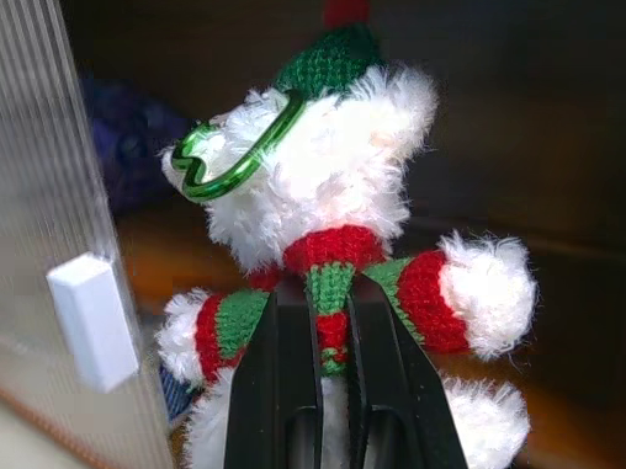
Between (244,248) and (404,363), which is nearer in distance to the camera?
(404,363)

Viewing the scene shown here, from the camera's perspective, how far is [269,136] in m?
0.113

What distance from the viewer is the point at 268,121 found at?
0.118 m

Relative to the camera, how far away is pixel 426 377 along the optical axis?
7.7cm

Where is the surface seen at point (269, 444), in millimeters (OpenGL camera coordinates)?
(-6, -29, -66)

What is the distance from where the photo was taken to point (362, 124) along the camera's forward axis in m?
0.118

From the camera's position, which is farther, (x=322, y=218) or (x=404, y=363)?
(x=322, y=218)

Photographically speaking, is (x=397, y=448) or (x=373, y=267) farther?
(x=373, y=267)

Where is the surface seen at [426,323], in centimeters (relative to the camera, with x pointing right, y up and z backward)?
(2.4, -1.9, -10.2)

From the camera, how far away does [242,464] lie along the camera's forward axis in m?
0.064

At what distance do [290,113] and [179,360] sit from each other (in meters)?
0.065

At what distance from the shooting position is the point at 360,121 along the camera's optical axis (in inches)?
4.65

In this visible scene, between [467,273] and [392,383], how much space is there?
0.121 ft

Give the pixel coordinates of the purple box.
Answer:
[125,132]

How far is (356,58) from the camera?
12.0cm

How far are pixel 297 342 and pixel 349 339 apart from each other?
0.012 meters

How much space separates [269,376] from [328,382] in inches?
0.81

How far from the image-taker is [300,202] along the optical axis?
0.111 meters
